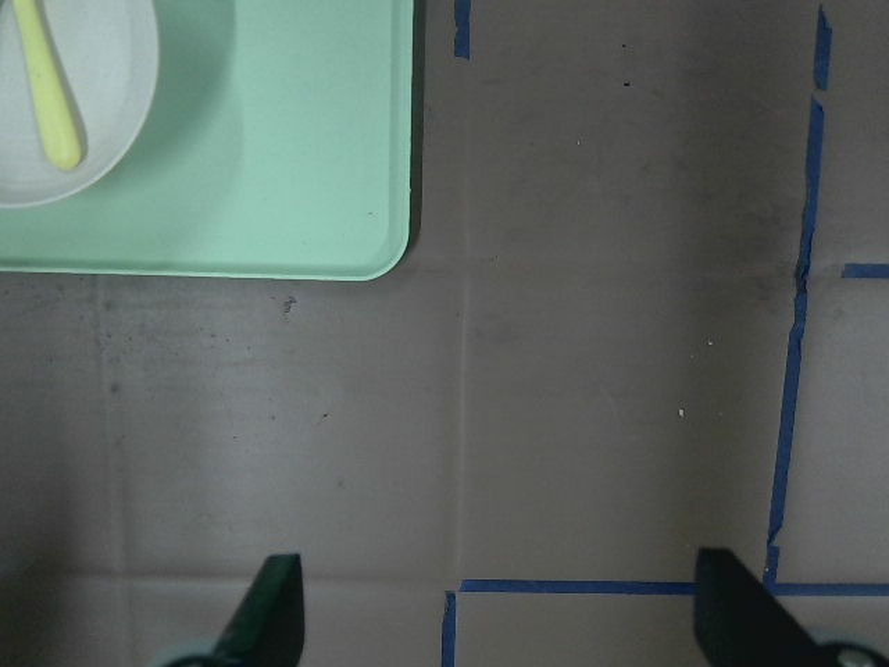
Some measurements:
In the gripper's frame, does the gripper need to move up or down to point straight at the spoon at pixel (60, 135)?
up
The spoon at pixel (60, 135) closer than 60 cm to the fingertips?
yep
